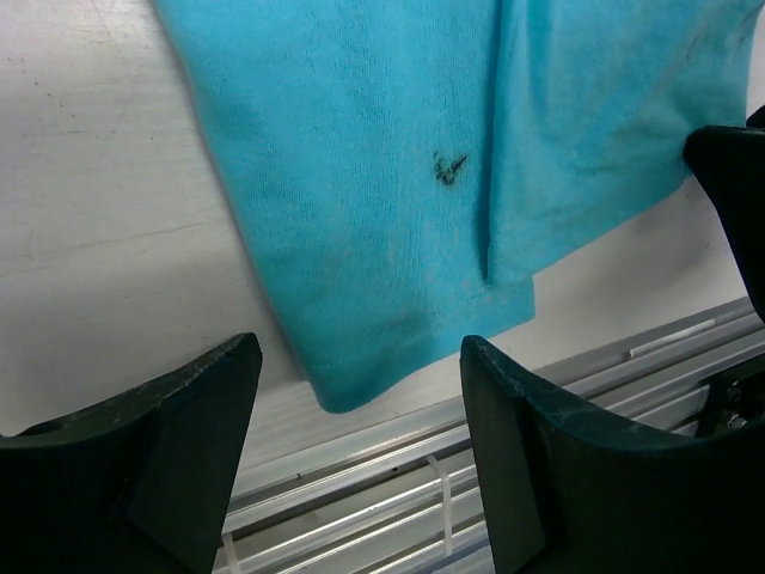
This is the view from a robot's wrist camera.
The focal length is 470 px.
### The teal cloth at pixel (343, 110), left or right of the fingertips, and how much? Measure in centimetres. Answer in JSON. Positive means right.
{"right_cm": -0.3}

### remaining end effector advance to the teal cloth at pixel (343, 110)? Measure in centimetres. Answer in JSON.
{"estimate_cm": 3.8}

